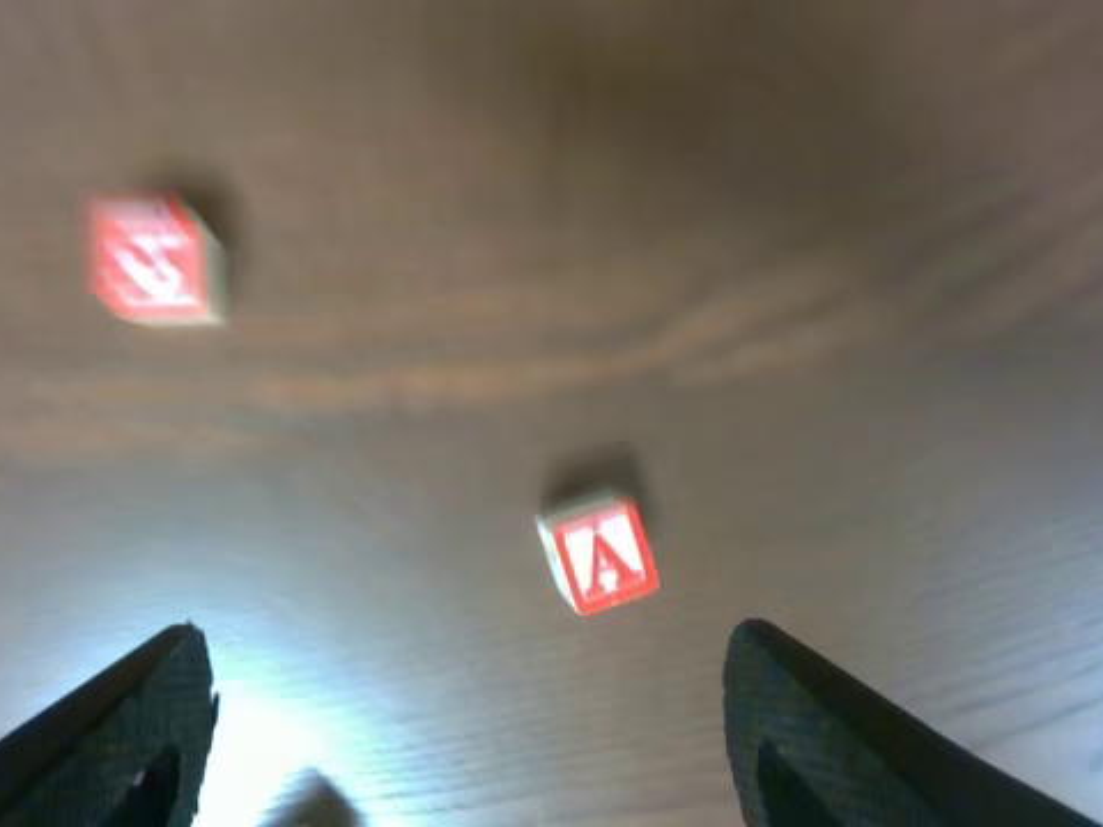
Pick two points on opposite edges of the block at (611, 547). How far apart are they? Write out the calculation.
Actual size ~ 3.2 cm
Opposite edges: (553, 567), (644, 537)
Size in pixels = sqrt((644 - 553)**2 + (567 - 537)**2) = 96 px
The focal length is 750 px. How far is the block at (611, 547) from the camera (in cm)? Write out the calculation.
Depth = focal length * actual size / size in pixels = 750 * 3.2 / 96 = 25.0 cm
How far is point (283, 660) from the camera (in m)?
0.27
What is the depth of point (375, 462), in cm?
27.1
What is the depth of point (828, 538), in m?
0.28
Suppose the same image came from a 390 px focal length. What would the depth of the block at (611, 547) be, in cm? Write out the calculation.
Depth = focal length * actual size / size in pixels = 390 * 3.2 / 96 = 13.0 cm
